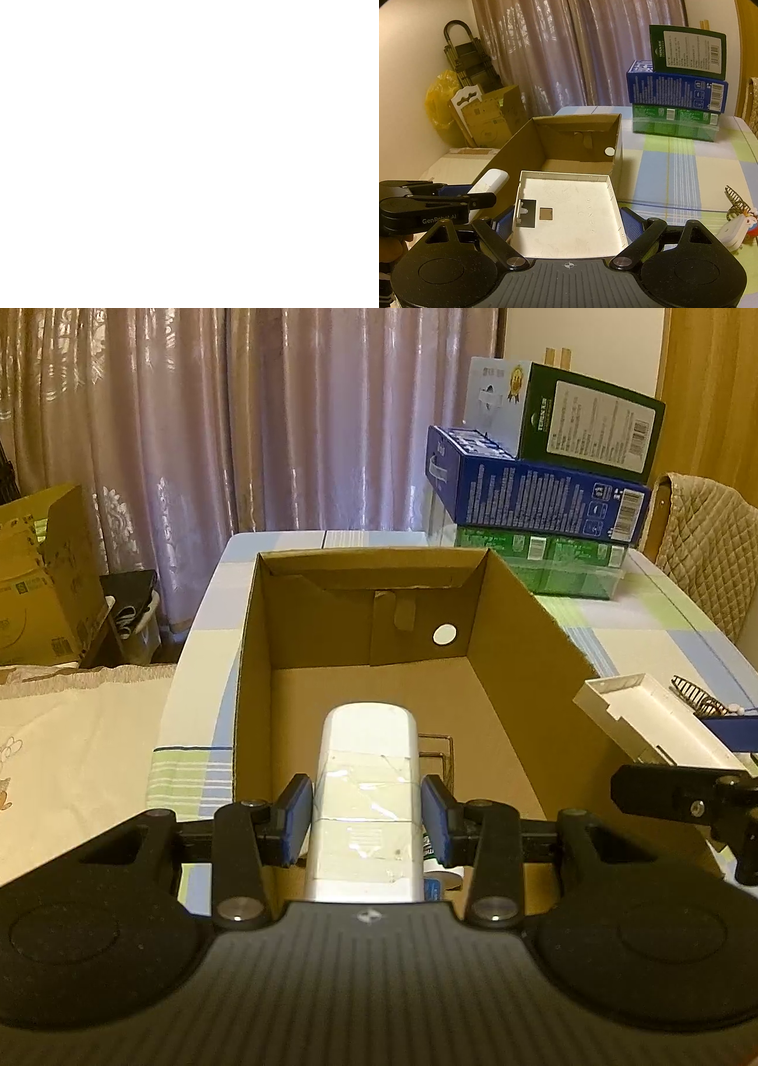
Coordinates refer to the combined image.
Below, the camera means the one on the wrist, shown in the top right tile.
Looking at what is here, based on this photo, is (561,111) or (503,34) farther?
(503,34)

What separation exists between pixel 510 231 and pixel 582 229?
0.05 m

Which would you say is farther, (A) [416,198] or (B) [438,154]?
(B) [438,154]

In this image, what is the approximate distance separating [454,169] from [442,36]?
4.257 feet

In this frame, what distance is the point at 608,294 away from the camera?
0.129ft

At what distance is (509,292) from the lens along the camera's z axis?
0.04m

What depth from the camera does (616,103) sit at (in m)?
1.52

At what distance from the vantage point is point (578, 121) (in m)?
0.40

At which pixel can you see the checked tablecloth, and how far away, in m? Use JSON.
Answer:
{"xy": [678, 167], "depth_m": 0.373}

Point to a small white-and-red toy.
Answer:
[739,231]

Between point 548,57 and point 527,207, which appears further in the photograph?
point 548,57

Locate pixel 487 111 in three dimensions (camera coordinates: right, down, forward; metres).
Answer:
(-0.543, -0.287, 1.109)

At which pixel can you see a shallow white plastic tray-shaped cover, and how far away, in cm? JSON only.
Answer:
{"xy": [569, 211], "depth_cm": 13.4}

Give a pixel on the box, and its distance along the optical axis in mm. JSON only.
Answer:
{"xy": [526, 148], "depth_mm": 414}

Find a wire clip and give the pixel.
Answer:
(737, 201)

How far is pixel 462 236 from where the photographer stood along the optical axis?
7.4 centimetres

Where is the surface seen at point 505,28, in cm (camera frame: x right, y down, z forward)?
(-60.1, -121.7, 137.6)

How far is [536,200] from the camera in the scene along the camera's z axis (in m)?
0.14

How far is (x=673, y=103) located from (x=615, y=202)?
1.313 ft

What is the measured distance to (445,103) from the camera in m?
1.15

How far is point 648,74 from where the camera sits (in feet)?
1.30

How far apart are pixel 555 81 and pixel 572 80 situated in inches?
6.32
